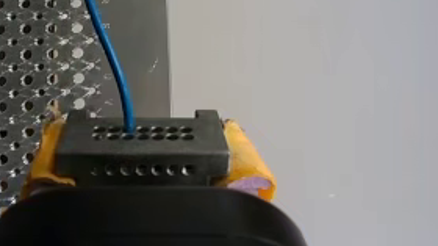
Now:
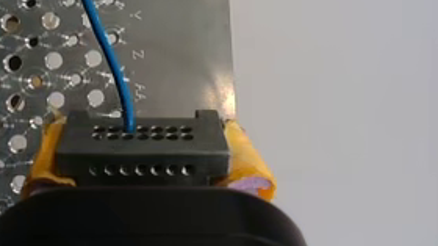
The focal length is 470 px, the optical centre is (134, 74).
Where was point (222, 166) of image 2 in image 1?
on the gripper
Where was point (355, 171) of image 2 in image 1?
out of view
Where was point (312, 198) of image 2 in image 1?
out of view
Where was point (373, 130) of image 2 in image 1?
out of view
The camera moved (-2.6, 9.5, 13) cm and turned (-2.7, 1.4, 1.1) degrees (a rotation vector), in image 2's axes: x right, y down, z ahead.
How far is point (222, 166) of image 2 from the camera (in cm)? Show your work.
Match in image 1: it moves with the camera, so can't triangulate
Depth by eye ≈ 10.6 cm
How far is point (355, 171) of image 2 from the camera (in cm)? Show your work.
Match in image 1: out of view, so can't triangulate
Depth by eye ≈ 25.9 cm
